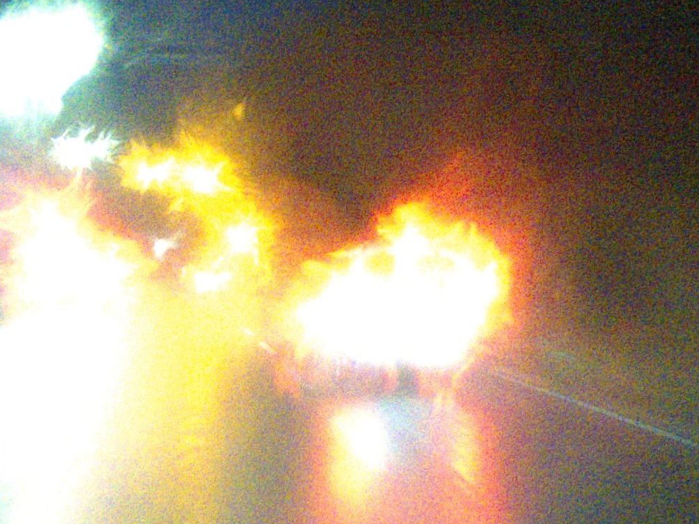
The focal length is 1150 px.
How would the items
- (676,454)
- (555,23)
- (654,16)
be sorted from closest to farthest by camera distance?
(676,454) < (654,16) < (555,23)

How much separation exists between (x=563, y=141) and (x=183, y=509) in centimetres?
2629

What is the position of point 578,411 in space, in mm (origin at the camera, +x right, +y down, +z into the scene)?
(2793, 1756, 14363)

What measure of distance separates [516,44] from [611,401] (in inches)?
561

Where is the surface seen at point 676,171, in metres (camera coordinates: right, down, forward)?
(6.60, -1.75, 23.88)

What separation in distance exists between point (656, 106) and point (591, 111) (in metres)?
4.63

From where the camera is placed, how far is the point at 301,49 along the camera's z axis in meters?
64.4

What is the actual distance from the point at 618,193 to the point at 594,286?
8.22m

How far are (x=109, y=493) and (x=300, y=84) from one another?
5755 cm

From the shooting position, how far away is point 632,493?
335 inches

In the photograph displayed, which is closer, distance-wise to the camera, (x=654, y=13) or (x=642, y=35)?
(x=654, y=13)

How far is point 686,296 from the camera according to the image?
47.2 feet

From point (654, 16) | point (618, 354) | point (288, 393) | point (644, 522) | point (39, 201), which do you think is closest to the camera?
point (644, 522)

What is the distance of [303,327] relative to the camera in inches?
570

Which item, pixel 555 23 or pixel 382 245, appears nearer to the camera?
pixel 382 245

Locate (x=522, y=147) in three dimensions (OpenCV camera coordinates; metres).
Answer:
(5.10, -3.24, 34.63)

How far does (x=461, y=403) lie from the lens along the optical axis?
48.0 ft

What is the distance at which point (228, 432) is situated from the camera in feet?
35.7

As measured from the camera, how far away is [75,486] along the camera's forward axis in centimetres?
811

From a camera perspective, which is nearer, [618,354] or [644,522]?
[644,522]

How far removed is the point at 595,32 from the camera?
26.6 metres

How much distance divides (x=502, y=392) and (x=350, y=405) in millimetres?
1923

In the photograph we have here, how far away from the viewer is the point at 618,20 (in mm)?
27168
